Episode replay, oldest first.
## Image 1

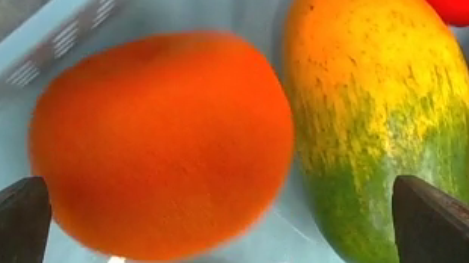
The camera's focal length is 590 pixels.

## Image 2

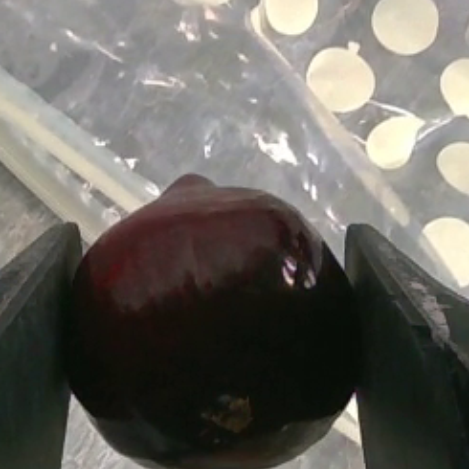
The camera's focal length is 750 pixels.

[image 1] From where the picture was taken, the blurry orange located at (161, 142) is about 14.5 cm away.
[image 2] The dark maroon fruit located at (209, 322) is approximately 4.9 cm in width.
